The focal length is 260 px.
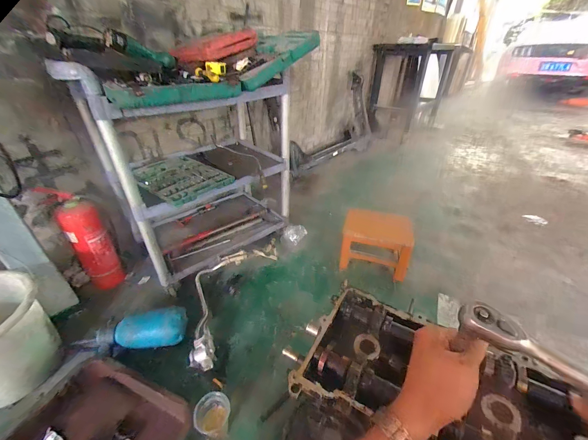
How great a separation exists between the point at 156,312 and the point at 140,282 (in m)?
0.307

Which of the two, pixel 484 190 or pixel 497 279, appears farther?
pixel 484 190

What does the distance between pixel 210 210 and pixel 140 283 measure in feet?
1.677

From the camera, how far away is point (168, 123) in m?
1.285

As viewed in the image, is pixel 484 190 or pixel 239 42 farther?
pixel 484 190

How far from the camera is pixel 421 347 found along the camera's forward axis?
0.279m

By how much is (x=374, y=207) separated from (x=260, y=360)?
1254mm

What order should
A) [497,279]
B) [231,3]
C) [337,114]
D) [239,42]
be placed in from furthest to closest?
[337,114] → [231,3] → [497,279] → [239,42]

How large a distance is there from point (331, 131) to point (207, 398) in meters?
2.345

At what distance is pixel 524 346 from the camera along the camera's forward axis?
20.7 cm

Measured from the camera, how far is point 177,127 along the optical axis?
1340 millimetres

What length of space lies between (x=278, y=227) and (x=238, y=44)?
83.1 centimetres

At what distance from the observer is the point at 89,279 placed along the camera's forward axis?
1.134 m

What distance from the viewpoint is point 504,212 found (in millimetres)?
1709

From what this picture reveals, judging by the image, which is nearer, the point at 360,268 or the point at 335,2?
the point at 360,268

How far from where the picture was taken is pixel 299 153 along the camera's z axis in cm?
196.5

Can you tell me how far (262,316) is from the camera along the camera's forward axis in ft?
3.426

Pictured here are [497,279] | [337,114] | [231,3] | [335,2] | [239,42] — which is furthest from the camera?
[337,114]

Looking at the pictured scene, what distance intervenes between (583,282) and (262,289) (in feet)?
4.752

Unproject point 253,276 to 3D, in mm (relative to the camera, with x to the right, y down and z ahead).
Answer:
(-186, 259, 1180)

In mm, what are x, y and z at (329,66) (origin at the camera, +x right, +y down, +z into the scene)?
(304, -1309, 2198)

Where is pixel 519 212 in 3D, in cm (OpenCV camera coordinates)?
(147.1, -5.2, 168.9)

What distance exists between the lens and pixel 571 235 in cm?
144.4
